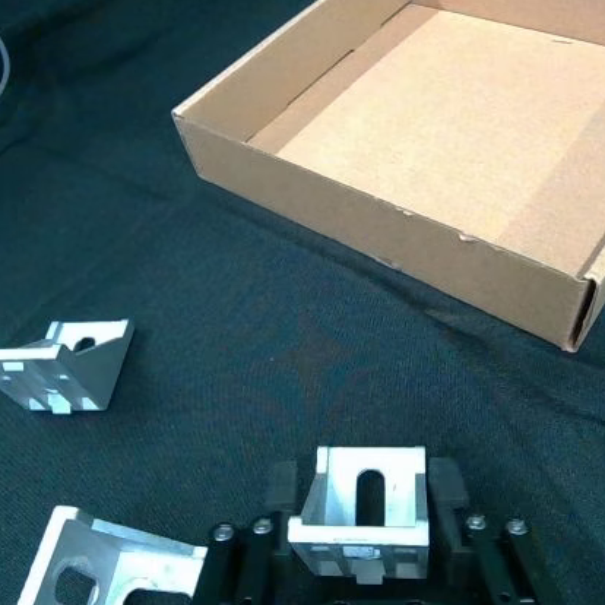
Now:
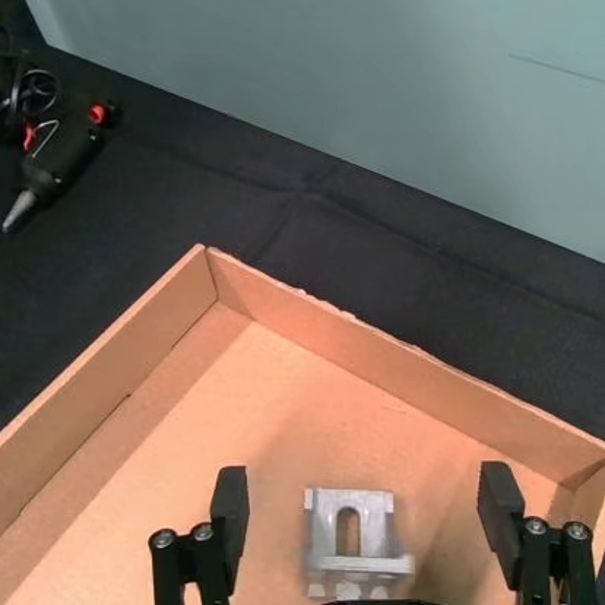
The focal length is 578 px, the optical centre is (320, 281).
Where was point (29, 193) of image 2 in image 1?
out of view
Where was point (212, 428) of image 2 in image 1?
[420, 62]
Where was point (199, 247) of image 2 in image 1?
out of view
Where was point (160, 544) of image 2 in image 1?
on the gripper
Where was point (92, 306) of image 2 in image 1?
hidden
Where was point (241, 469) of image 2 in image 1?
on the gripper
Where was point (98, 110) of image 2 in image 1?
out of view
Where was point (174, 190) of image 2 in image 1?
out of view
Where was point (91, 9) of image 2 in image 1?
out of view
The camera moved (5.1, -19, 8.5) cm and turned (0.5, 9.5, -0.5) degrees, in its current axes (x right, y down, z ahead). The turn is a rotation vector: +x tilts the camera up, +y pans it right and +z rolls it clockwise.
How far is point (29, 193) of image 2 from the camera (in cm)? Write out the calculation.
In image 1: out of view, so can't triangulate
Estimated depth ≈ 33.3 cm
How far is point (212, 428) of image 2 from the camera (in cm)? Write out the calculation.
In image 1: (420, 62)
Lens distortion: small
Corrected for the turn = (420, 62) rotated by (-0.5, -9.5, 0.5) degrees = (325, 71)
Parallax in y = 71 - 428 = -357 px
Pixels from centre = 71 - 281 = -210 px
Depth = (focal length * move down - pixels from centre * move ahead) / parallax = (578 * (-19) - (-210) * 8.5) / (-357) = (-10982 - (-1785)) / (-357) = -9197 / (-357) = 25.8 cm
